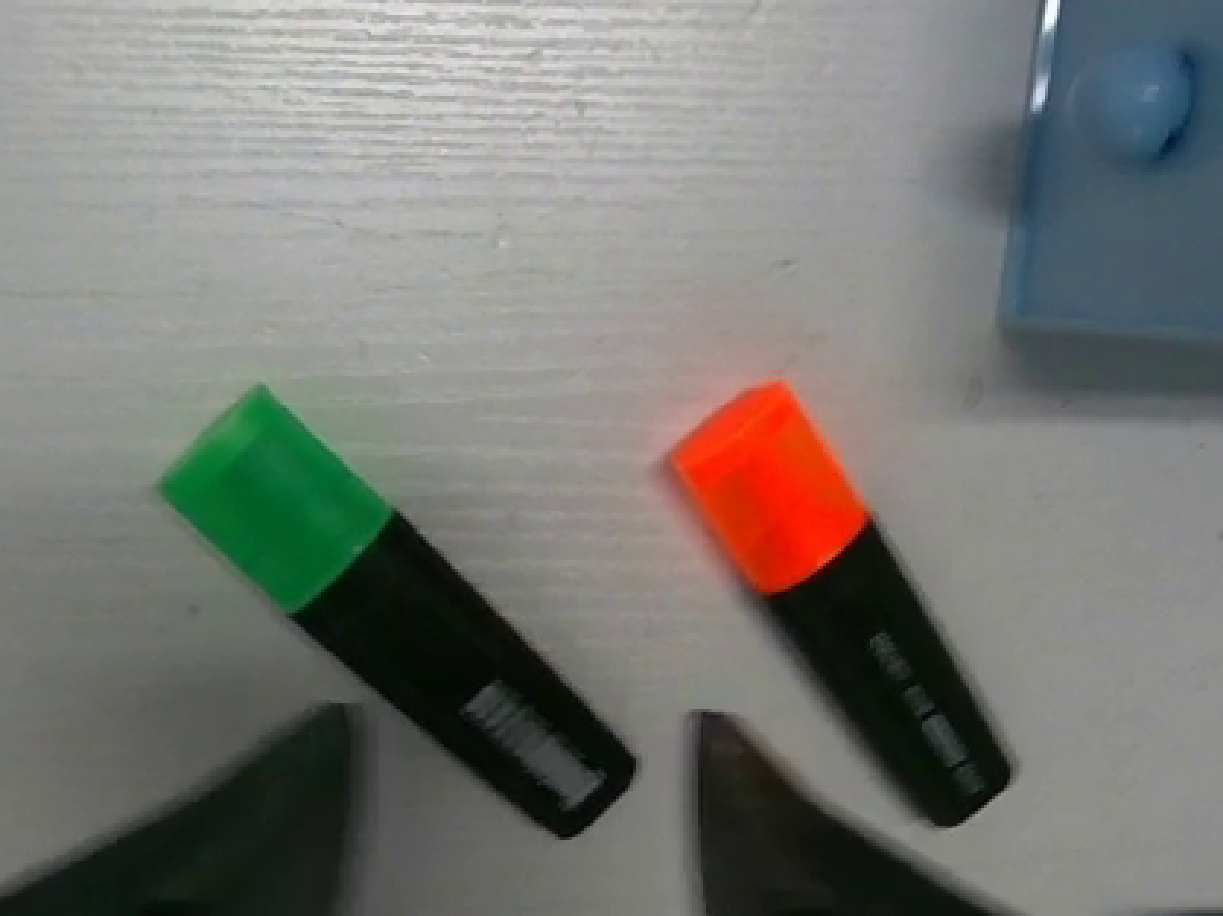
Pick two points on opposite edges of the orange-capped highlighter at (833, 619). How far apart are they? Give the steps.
True size ~ 2.6 cm
Edge pixels: (794, 644), (904, 574)
Size in the image = sqrt((904 - 794)**2 + (644 - 574)**2) = 130 px
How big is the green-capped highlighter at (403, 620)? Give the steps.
True size ~ 10.4 cm
Edge pixels: (205, 436), (606, 810)
Size in the image = sqrt((606 - 205)**2 + (810 - 436)**2) = 548 px
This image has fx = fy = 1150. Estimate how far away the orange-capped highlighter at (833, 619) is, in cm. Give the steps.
Depth = focal length * true size / size in the image = 1150 * 2.6 / 130 = 23.0 cm
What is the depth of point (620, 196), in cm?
20.8
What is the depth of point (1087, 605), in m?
0.25
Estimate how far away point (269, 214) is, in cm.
19.6
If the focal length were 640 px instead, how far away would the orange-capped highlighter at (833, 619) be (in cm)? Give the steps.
Depth = focal length * true size / size in the image = 640 * 2.6 / 130 = 12.8 cm
